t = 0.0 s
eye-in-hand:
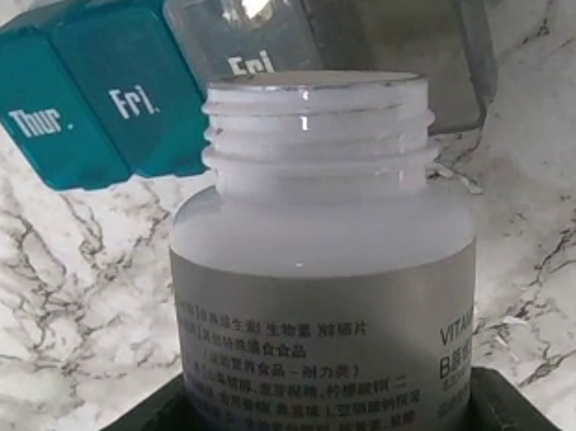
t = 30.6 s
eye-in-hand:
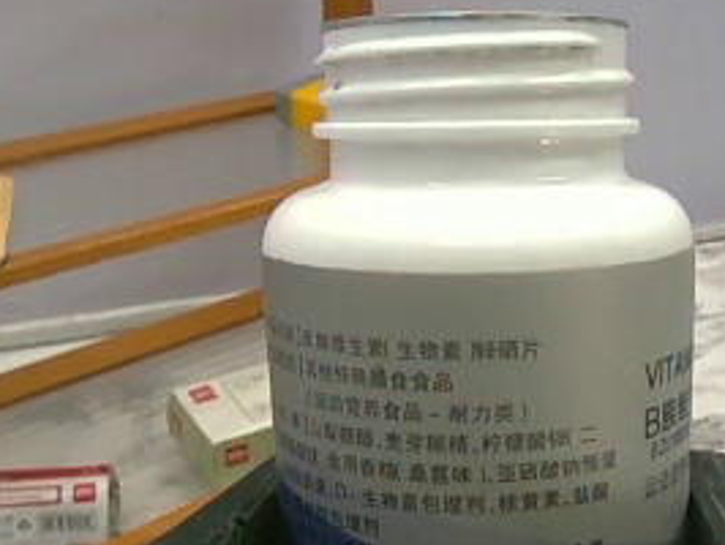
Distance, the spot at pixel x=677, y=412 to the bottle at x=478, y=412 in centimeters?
2.5
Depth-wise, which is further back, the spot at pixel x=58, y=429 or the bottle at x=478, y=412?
spot at pixel x=58, y=429
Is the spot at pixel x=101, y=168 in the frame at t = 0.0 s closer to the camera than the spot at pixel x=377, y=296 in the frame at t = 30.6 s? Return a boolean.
False
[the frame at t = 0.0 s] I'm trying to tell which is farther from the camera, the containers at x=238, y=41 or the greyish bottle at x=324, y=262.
containers
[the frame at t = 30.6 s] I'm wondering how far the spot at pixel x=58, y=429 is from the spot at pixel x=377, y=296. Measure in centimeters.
56.5
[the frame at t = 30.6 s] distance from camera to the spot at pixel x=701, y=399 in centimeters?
66.5
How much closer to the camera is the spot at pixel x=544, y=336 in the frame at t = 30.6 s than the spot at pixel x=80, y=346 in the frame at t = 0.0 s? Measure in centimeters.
18.0
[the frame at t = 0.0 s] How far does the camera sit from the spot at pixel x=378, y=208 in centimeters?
10.3
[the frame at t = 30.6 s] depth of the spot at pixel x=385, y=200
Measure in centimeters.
11.1
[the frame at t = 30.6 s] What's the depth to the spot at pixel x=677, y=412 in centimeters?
11.4
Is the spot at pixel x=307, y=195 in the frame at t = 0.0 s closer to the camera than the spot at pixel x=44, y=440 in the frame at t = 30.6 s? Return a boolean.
True
